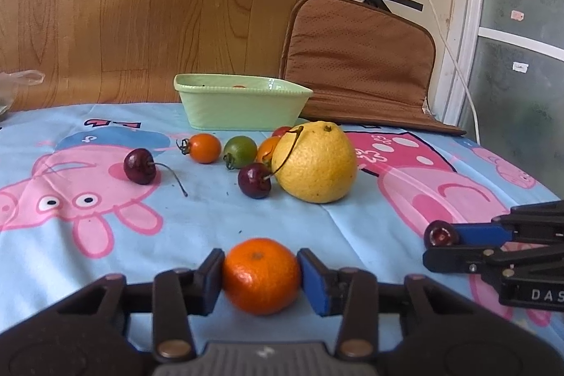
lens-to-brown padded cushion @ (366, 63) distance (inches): 22.9
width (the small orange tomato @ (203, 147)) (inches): 1.2
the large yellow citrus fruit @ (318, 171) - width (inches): 2.4
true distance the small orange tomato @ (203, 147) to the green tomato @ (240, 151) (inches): 1.3
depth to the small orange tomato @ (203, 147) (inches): 10.6
